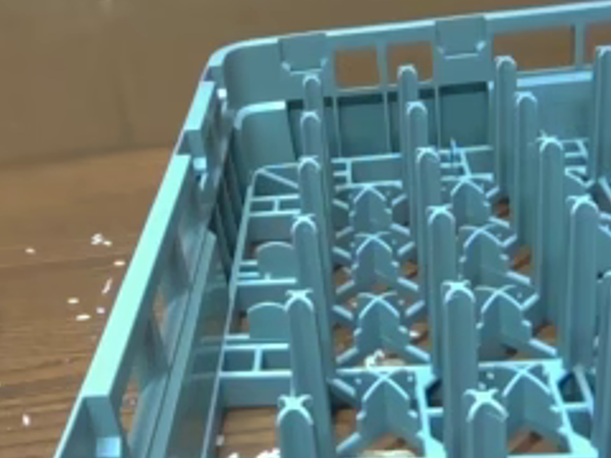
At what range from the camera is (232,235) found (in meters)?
0.462

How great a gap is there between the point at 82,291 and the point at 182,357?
0.550ft

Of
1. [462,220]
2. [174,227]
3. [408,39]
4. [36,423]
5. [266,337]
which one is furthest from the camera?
[408,39]

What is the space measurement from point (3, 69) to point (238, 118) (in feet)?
0.711

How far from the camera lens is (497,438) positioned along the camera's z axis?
24.0 centimetres

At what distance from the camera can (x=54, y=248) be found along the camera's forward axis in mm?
517

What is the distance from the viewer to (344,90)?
0.512 metres

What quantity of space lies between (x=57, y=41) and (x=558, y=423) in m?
0.439

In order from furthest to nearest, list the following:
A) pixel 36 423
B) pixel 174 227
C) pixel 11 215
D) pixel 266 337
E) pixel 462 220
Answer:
pixel 11 215 > pixel 462 220 > pixel 266 337 > pixel 36 423 > pixel 174 227

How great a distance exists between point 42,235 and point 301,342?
288 mm

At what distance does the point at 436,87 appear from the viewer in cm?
51.5

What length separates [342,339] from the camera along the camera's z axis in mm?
407

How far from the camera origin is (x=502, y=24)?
495mm

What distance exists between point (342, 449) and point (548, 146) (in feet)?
0.504

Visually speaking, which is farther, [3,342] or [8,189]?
[8,189]

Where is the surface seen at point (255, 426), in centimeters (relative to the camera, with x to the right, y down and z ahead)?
(-2.3, 8.6, 37.0)

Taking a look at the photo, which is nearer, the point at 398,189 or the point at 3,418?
the point at 3,418

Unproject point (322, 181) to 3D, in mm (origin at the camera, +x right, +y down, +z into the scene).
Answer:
(7, -23, 396)

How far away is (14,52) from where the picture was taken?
1.959ft

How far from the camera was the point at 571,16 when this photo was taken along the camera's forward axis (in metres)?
0.489

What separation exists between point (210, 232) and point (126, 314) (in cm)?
13.2

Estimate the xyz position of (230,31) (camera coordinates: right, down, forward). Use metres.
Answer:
(-0.056, -0.144, 0.594)

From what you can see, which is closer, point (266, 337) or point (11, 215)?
point (266, 337)
